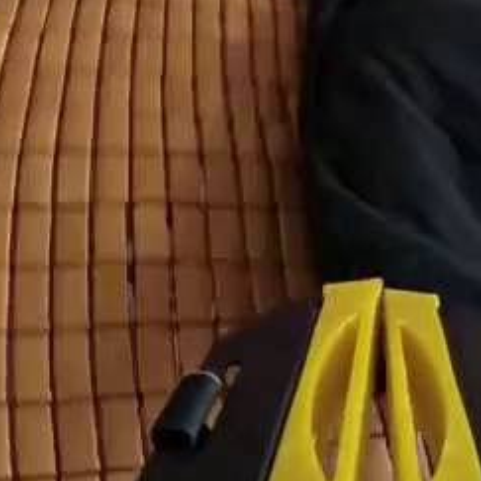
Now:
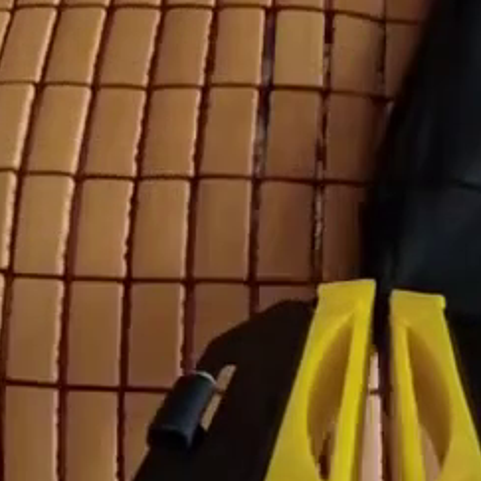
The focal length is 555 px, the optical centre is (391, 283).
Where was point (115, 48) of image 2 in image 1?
[23, 240]
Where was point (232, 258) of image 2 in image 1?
[124, 380]
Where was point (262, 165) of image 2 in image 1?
[135, 316]
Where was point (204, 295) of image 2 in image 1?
[109, 408]
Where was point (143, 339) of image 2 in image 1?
[70, 442]
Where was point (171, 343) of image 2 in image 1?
[90, 442]
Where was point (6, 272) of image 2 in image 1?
out of view
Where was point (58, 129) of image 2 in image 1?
out of view
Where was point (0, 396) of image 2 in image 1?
out of view
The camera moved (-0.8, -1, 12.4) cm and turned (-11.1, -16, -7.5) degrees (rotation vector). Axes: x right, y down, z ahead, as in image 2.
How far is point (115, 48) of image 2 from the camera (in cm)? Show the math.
In image 1: (23, 240)
Lens distortion: too large to triangulate
Estimated depth: about 21.7 cm
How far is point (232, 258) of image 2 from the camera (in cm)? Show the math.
In image 1: (124, 380)
Lens distortion: too large to triangulate
Estimated depth: about 21.2 cm
